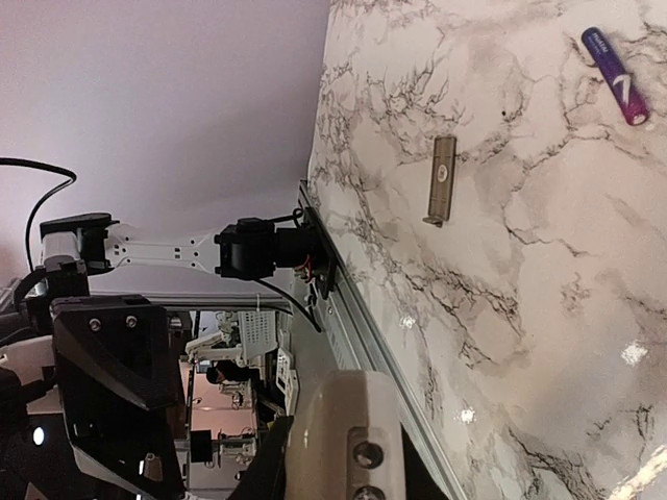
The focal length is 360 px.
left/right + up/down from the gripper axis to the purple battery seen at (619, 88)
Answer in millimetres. Move 102 millimetres right and 99 millimetres up.
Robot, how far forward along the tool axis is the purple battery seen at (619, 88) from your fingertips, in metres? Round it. Looks like 0.04 metres.
